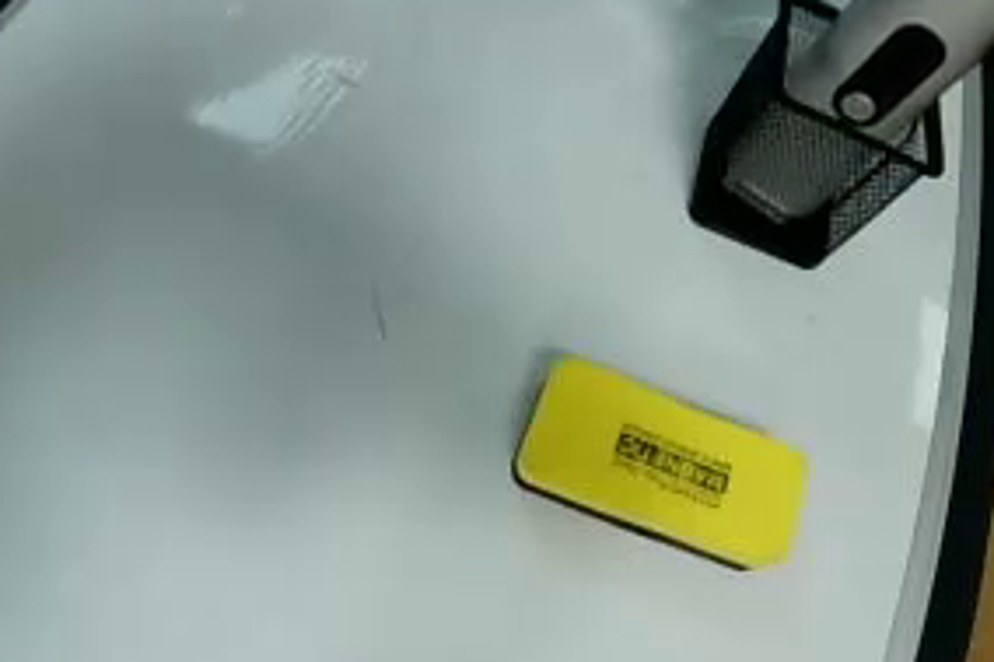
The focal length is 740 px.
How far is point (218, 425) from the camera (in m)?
0.261
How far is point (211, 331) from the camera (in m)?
0.269
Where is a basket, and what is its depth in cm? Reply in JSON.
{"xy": [792, 180], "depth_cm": 28.8}
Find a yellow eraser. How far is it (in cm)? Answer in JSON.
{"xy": [614, 450], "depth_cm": 26.9}
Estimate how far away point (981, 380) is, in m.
0.357
